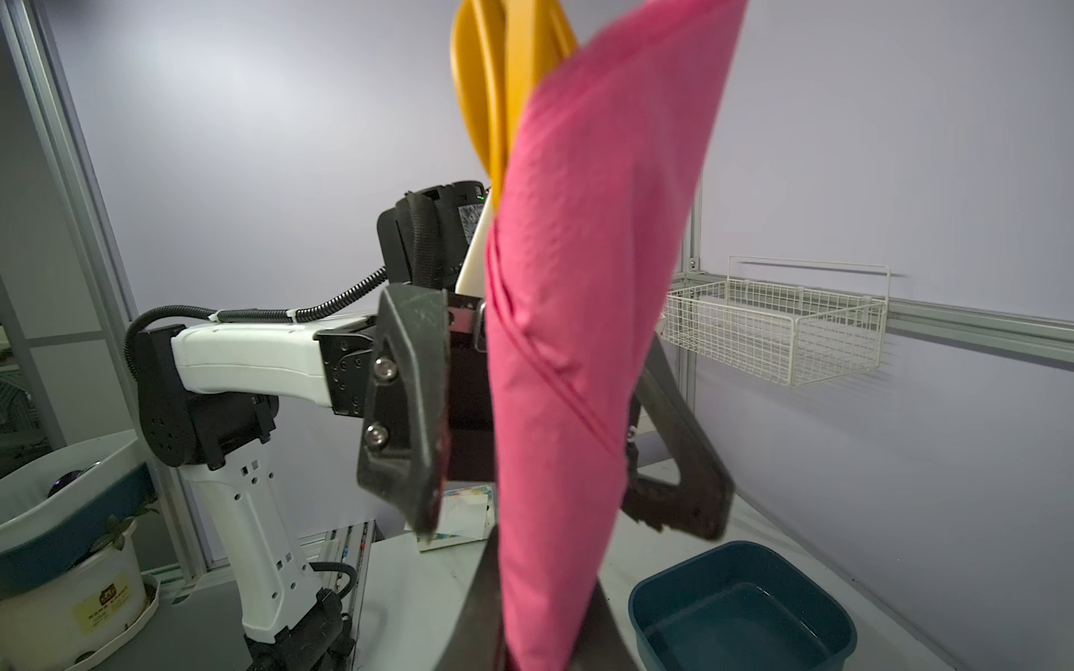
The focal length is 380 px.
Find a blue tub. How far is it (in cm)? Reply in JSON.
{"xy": [733, 611], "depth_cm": 52.9}
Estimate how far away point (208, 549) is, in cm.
67.7
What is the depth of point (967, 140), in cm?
40.4
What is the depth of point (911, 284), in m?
0.464
